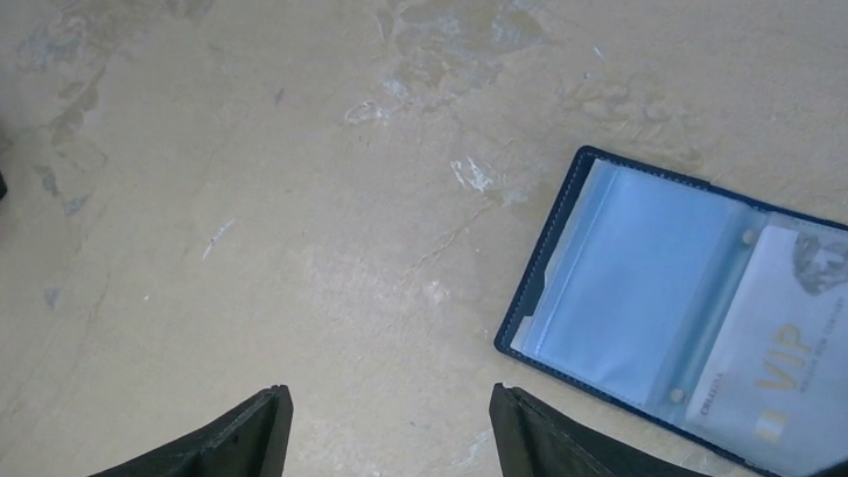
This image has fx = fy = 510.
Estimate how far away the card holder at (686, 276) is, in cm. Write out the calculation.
Real size ≈ 10.0 cm
Edge pixels: (672, 428), (769, 204)
Size in pixels = √((769 − 672)² + (428 − 204)²) = 244 px
Distance = focal length × real size ÷ size in pixels = 510 × 10.0 ÷ 244 = 20.9 cm
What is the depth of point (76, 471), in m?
0.347
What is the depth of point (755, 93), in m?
0.218
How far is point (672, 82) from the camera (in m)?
0.232
